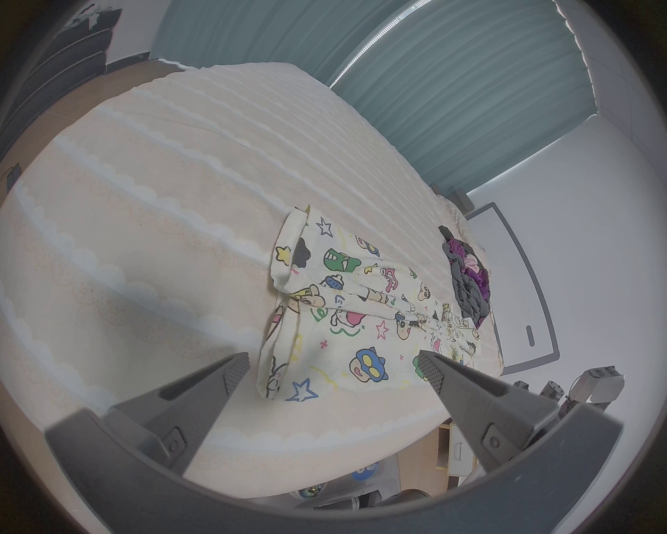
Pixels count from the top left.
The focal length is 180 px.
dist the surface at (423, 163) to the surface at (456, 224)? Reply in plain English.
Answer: Going straight from the surface at (423, 163) to the surface at (456, 224) covers 73.7 centimeters.
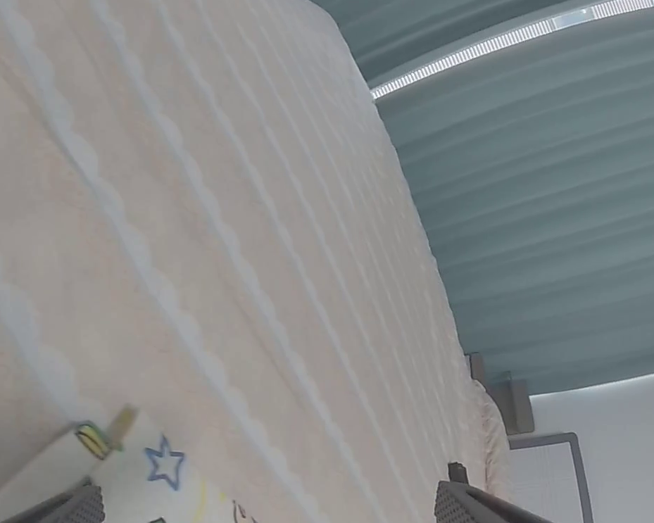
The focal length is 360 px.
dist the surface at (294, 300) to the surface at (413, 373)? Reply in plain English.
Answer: Going straight from the surface at (294, 300) to the surface at (413, 373) covers 39.0 centimeters.
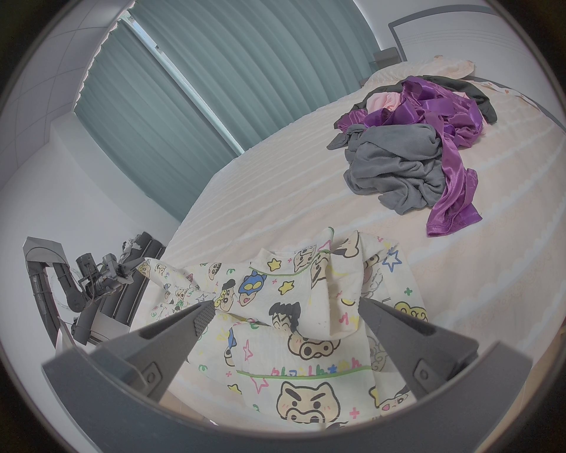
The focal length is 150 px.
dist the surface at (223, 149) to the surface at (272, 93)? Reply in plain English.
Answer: Going straight from the surface at (223, 149) to the surface at (272, 93) covers 77.4 centimeters.
